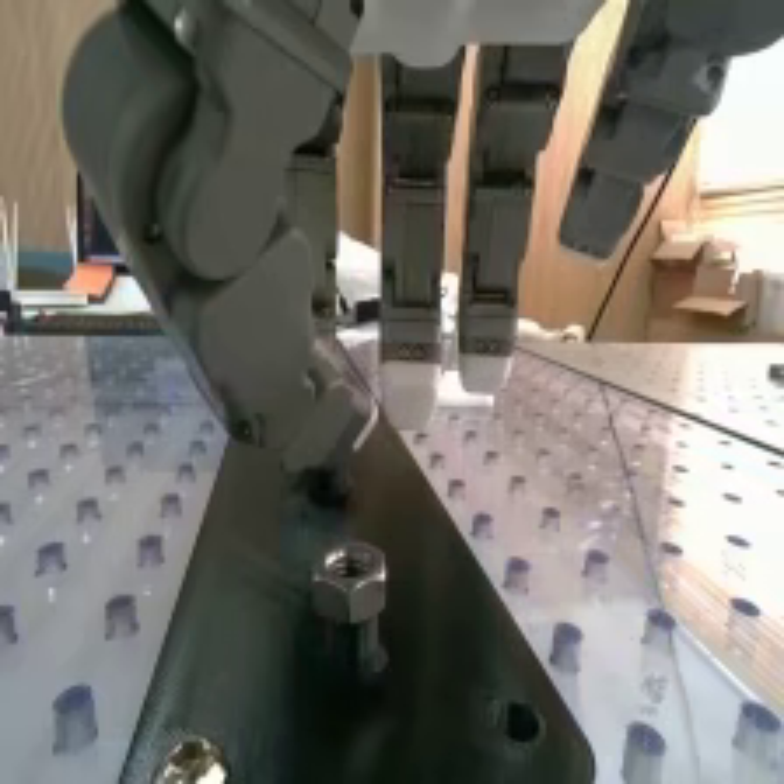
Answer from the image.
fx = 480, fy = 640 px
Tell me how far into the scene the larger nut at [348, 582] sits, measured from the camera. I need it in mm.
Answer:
81 mm
